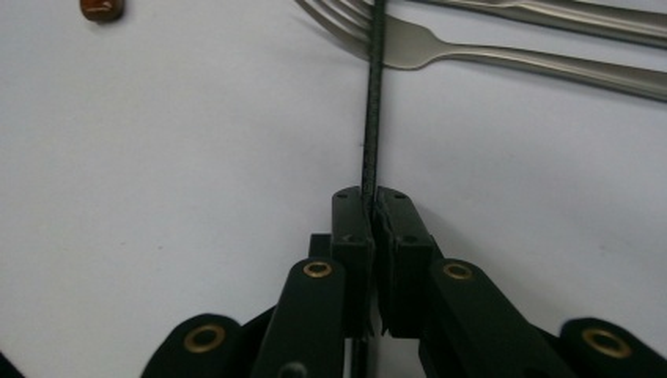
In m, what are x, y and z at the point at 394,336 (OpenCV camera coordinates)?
(0.013, 0.032, 0.074)

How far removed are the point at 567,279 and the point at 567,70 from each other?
75 millimetres

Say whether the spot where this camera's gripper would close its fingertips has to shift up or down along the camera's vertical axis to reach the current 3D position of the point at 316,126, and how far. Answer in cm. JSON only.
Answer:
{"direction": "up", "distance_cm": 2.9}

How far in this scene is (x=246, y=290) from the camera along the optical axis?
4.18 inches

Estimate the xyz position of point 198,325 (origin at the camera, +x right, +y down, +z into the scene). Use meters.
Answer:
(-0.023, 0.023, 0.058)

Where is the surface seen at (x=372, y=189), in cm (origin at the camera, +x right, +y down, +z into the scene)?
(1.1, 0.0, 9.9)

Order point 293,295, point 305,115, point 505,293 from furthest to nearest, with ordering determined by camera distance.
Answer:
point 305,115 → point 505,293 → point 293,295

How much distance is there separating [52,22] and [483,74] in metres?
0.186

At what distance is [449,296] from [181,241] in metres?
0.088

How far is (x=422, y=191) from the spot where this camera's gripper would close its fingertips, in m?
0.021

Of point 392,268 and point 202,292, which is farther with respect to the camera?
point 202,292

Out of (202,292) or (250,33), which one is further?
(250,33)

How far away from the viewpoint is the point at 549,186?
4.35 inches

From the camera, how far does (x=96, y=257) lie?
0.113m

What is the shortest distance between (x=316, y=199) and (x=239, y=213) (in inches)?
1.04

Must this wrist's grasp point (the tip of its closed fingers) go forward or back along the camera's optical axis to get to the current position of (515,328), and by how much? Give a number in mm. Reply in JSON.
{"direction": "back", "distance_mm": 59}

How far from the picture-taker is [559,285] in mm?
100

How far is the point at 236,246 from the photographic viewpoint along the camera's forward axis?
111 millimetres

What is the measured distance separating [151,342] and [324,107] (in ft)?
0.313

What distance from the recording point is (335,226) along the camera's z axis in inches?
3.15

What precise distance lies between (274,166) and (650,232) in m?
0.120

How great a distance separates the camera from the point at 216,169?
12.1 centimetres

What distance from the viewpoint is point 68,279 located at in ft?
0.366

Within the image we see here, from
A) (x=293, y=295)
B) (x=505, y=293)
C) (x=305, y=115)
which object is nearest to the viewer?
(x=293, y=295)

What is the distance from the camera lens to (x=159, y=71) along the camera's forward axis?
138 mm

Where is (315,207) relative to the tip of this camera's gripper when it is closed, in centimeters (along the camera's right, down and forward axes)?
(-1.5, 0.0, 0.1)

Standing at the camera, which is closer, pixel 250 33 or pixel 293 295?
pixel 293 295
